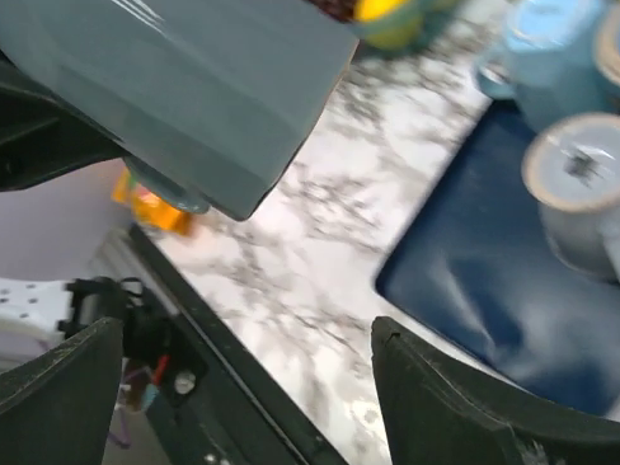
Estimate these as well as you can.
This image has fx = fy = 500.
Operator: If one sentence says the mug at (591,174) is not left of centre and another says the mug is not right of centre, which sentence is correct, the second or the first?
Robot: The first
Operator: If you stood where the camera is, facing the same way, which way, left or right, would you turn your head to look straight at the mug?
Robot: Right
